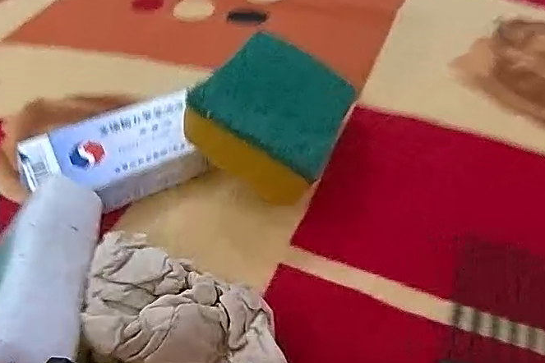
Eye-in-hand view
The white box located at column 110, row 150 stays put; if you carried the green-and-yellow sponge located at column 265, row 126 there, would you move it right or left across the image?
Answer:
left
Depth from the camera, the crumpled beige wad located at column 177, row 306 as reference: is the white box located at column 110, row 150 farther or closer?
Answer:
farther
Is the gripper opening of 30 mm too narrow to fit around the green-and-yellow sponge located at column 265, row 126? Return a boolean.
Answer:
true
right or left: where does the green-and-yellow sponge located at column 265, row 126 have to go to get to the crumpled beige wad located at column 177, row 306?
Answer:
left
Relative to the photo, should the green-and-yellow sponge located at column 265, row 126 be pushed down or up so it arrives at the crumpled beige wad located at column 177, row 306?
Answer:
down
